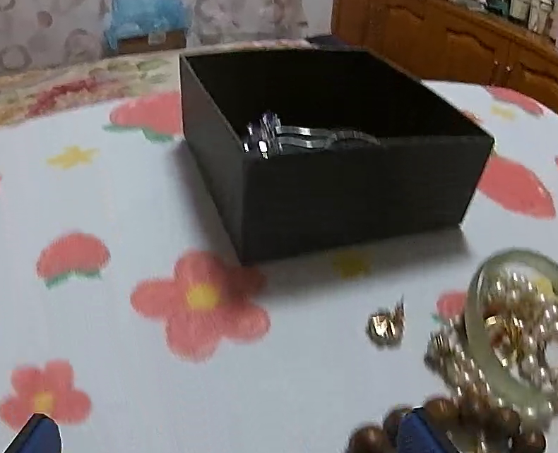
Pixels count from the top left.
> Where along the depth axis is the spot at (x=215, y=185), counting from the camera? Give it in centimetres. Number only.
21.0
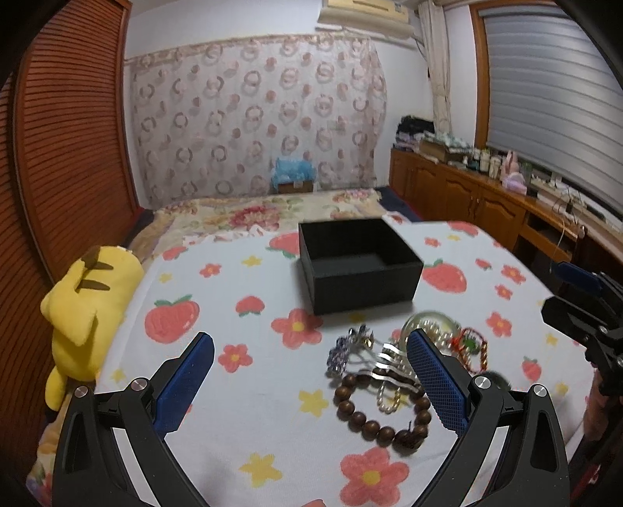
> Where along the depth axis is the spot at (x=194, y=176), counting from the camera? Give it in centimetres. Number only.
184.7
